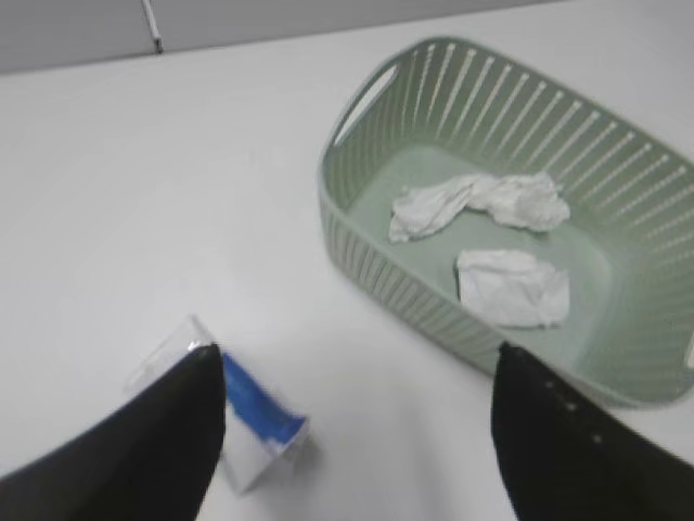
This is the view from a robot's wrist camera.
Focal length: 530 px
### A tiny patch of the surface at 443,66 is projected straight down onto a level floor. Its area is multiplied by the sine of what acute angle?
Approximately 4°

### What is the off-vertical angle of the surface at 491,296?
Approximately 77°

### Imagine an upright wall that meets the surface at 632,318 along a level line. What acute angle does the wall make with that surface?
Approximately 7°

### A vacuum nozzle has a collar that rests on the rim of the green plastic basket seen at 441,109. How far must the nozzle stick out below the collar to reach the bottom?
Approximately 102 mm

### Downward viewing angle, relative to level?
Approximately 66°

